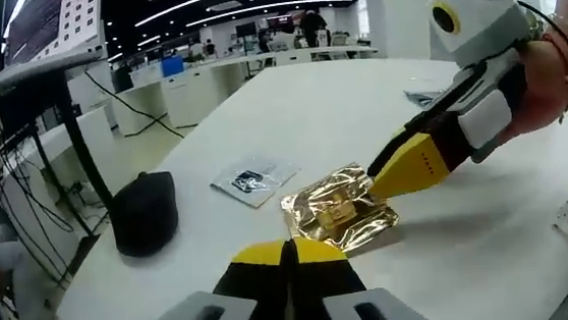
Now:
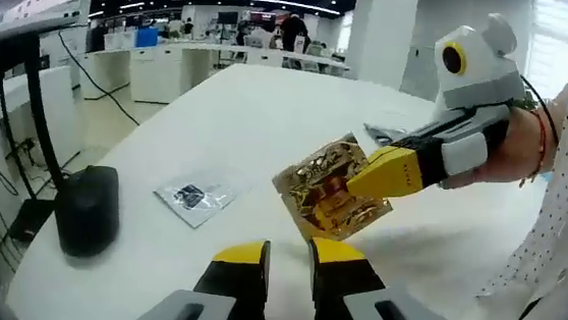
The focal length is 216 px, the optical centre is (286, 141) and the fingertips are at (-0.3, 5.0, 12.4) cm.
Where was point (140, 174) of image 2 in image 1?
[195, 173]
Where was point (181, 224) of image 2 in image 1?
[242, 207]
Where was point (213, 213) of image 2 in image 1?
[273, 191]
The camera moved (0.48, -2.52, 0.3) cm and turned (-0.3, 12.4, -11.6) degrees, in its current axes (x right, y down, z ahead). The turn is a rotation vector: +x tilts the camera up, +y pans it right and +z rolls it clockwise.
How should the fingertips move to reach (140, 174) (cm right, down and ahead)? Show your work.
Match in image 1: (195, 173)
Lens distortion: too large to triangulate
Estimated depth ≈ 18.1 cm
Right of the camera ≈ -14.8 cm
Down from the camera ≈ 3.4 cm
Offset = (right, down, depth) − fingertips = (-14.8, 3.4, 18.1) − (-0.3, 5.0, 12.4) = (-14.5, -1.6, 5.7) cm
Between the fingers? no
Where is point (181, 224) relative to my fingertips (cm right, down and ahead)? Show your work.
Match in image 1: (242, 207)
Lens distortion: too large to triangulate
Estimated depth ≈ 14.3 cm
Right of the camera ≈ -8.1 cm
Down from the camera ≈ 6.4 cm
Offset = (right, down, depth) − fingertips = (-8.1, 6.4, 14.3) − (-0.3, 5.0, 12.4) = (-7.8, 1.4, 1.9) cm
Between the fingers? no
